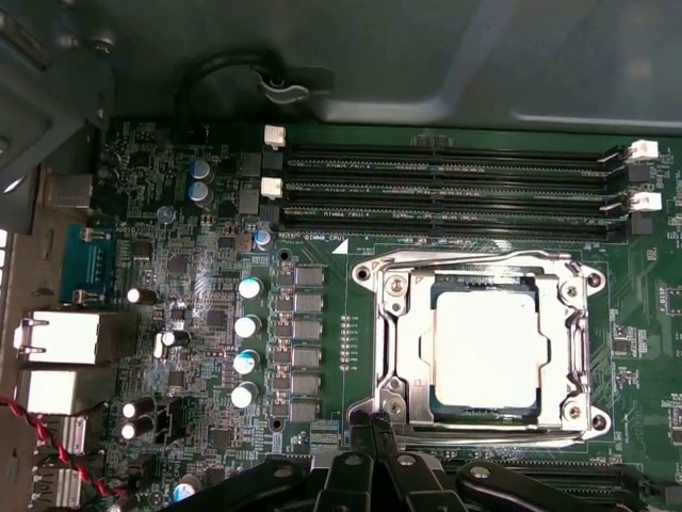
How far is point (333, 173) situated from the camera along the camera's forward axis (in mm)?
174

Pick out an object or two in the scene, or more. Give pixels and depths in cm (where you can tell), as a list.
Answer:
- thin wire lever (480, 435)
- cpu cover (581, 352): 16.2 cm
- green circuit board (213, 319): 16.8 cm

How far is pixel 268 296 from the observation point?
17.0 centimetres

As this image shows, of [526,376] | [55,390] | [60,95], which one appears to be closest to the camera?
[60,95]

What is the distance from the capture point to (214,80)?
0.501ft

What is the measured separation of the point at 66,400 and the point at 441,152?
0.544 feet

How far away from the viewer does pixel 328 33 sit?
0.130m

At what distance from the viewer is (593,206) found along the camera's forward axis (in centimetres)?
17.2

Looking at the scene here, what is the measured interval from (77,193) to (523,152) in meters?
0.174

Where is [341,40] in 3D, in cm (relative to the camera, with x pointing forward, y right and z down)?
(13.2, 0.1, -7.0)

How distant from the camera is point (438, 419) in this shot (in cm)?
16.1

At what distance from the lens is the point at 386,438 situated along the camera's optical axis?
0.128 m

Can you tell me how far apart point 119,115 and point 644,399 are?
24.5 centimetres

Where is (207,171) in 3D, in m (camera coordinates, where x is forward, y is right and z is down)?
(0.169, -0.053, -0.036)

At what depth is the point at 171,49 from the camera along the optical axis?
0.135 m

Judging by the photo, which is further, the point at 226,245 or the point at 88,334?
the point at 226,245

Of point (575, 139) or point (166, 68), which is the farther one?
point (575, 139)

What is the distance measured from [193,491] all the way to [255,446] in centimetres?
2.6
